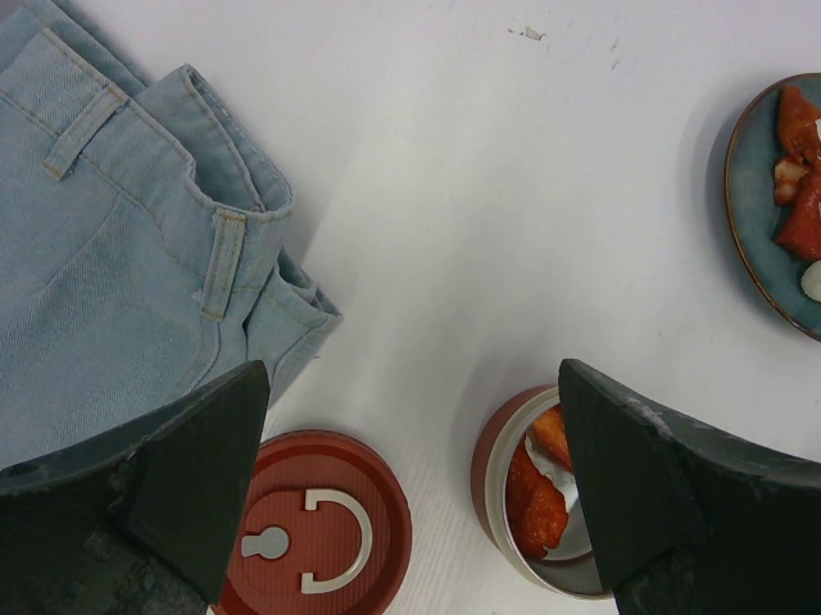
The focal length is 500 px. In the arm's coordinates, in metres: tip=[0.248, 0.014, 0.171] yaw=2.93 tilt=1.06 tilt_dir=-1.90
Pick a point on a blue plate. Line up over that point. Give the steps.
Blue plate: pixel (757, 218)
Where the gripper would land: (359, 380)
Offset right in the image ≈ 0.290 m
Offset up in the image ≈ 0.116 m
Image right, in the arm's axes = (cos(yaw), sin(yaw)) = (cos(2.93), sin(2.93)) = (-0.978, 0.210)
Image up, in the arm's axes = (-sin(yaw), cos(yaw)) = (-0.210, -0.978)
Move = offset right × image right + offset up × image up = 0.290 × (-0.978, 0.210) + 0.116 × (-0.210, -0.978) = (-0.308, -0.053) m
New position = tip + move = (0.248, 0.014) + (-0.308, -0.053) = (-0.060, -0.039) m
Distance to move = √((-0.308)² + (-0.053)²) = 0.313 m
Lined up already (within 0.02 m)? 0.313 ≥ 0.02, so no
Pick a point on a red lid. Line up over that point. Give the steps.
Red lid: pixel (323, 541)
Where the gripper would land: (359, 380)
Offset right in the image ≈ -0.020 m
Offset up in the image ≈ -0.087 m
Image right, in the arm's axes = (cos(yaw), sin(yaw)) = (cos(2.93), sin(2.93)) = (-0.978, 0.210)
Image up, in the arm's axes = (-sin(yaw), cos(yaw)) = (-0.210, -0.978)
Move = offset right × image right + offset up × image up = -0.020 × (-0.978, 0.210) + (-0.087) × (-0.210, -0.978) = (0.038, 0.081) m
New position = tip + move = (0.248, 0.014) + (0.038, 0.081) = (0.286, 0.095) m
Distance to move = √(0.038² + 0.081²) = 0.089 m
Lined up already (within 0.02 m)? 0.089 ≥ 0.02, so no
